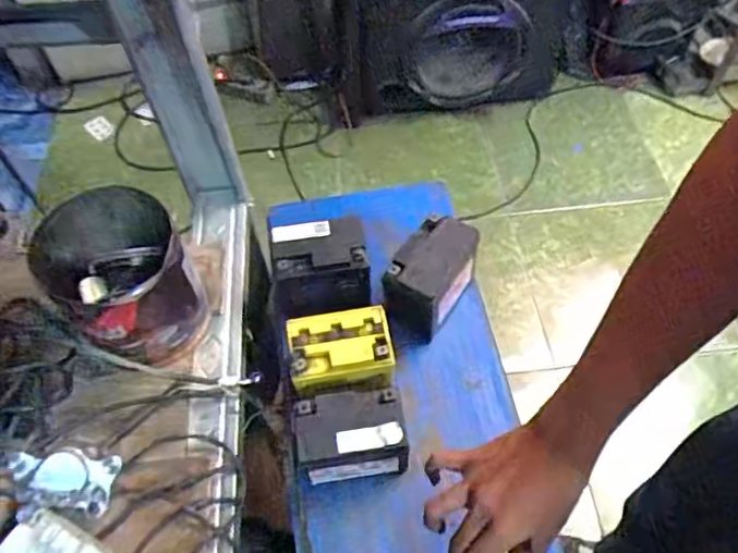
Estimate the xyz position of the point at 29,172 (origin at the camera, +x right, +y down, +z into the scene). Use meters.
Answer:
(-0.861, -0.264, 1.578)

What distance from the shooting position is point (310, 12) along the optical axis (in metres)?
1.514

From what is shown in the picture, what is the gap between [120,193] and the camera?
2.194 feet

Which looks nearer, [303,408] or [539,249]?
[303,408]

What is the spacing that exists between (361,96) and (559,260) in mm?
705

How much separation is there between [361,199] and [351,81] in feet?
2.920

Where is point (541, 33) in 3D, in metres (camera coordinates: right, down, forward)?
(0.402, -0.569, 1.450)

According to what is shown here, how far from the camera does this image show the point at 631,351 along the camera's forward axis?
0.433 m

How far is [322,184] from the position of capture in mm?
1538

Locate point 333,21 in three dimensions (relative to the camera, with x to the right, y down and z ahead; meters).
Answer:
(-0.090, -0.637, 1.547)

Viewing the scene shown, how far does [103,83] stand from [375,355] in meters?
1.363

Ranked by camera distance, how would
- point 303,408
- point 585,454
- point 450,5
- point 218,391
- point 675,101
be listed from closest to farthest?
point 585,454 → point 303,408 → point 218,391 → point 450,5 → point 675,101

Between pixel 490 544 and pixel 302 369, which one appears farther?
pixel 302 369

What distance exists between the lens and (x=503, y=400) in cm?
72.9

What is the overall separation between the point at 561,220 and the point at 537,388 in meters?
0.420

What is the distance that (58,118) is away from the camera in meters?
1.631

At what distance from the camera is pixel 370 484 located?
66.0 cm

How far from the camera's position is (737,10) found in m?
1.530

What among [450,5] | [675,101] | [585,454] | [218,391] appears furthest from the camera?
[675,101]

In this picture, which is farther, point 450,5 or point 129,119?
point 129,119

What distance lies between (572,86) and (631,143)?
0.216 metres

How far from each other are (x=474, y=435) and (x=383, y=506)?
12.9 centimetres

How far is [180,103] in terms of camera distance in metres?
0.758
